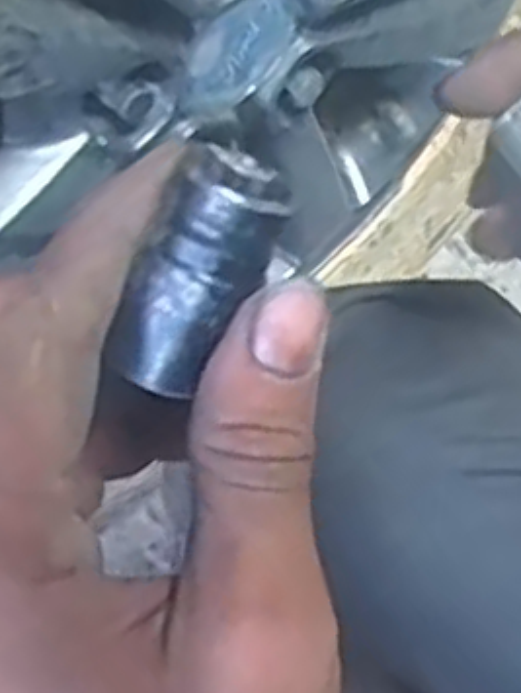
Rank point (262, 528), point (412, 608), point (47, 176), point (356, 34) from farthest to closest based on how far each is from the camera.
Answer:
point (356, 34) → point (47, 176) → point (412, 608) → point (262, 528)

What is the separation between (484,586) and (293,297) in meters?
0.104

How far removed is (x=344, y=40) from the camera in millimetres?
542

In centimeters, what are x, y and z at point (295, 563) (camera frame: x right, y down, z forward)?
(0.6, 3.6, 19.2)

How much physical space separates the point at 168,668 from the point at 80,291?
0.207 ft

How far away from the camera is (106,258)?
0.196 metres

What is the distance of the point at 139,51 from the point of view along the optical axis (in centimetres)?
43.8

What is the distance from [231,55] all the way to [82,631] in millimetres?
359

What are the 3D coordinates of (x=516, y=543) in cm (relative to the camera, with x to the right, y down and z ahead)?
(5.9, 4.6, 26.2)

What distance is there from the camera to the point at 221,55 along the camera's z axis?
19.49 inches

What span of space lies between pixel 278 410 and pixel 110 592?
4.1 cm

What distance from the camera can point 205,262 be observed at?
192mm

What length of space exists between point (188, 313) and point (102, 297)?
14 mm

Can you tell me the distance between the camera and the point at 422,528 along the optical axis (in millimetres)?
261

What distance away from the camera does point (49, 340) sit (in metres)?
0.190

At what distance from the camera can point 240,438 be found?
0.195 m

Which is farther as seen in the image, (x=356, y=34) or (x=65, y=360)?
(x=356, y=34)

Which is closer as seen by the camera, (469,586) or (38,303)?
(38,303)

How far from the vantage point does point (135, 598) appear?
0.193m

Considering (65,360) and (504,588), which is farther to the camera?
(504,588)

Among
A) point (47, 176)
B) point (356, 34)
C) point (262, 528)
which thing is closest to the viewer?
point (262, 528)

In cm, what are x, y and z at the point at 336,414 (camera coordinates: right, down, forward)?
(1.7, 1.6, 26.4)
